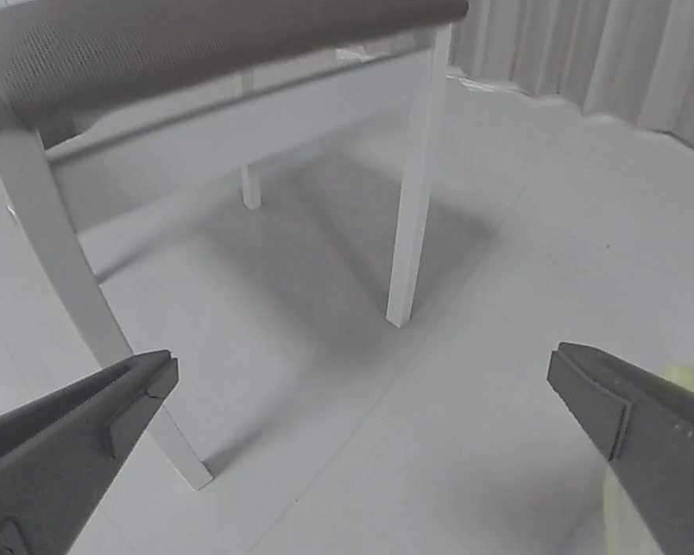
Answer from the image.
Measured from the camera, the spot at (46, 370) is 19.9 in away.
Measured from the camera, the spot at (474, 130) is 40.6 in away.
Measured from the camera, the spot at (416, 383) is 21.2 in away.
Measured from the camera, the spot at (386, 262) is 27.2 in away.
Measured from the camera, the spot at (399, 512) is 16.9 in away.
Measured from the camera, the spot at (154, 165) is 7.8 in away.
